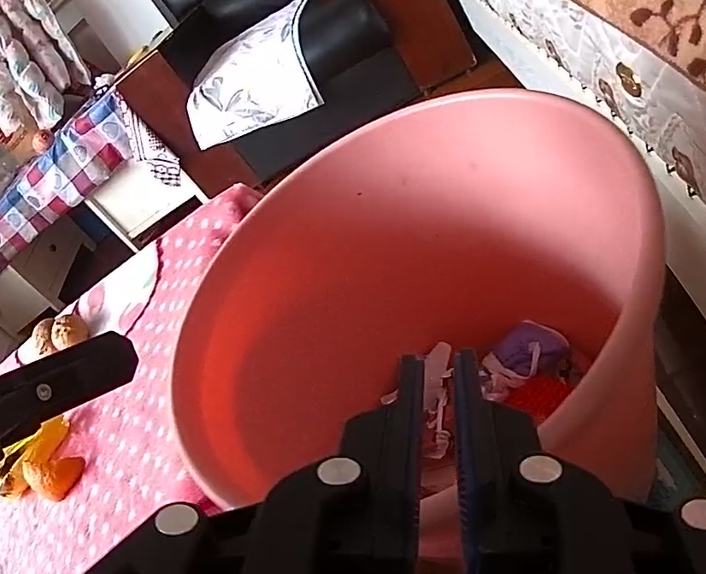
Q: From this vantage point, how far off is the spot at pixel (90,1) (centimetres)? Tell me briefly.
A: 167.9 cm from the camera.
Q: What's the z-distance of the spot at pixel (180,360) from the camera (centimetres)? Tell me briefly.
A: 24.2 cm, roughly.
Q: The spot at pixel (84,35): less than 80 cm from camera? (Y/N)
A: N
